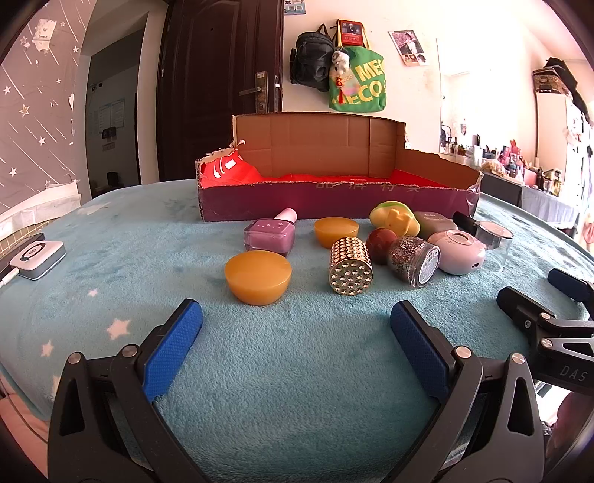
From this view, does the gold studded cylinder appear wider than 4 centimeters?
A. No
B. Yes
A.
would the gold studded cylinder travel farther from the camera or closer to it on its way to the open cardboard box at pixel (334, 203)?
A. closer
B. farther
B.
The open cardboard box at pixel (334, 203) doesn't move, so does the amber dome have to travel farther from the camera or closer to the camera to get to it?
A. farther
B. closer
A.
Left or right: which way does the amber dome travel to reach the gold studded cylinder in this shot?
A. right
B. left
A.
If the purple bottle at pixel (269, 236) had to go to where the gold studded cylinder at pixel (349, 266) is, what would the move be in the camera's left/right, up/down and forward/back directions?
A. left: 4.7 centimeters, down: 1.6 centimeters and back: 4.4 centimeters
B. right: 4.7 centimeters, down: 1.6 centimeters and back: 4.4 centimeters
B.
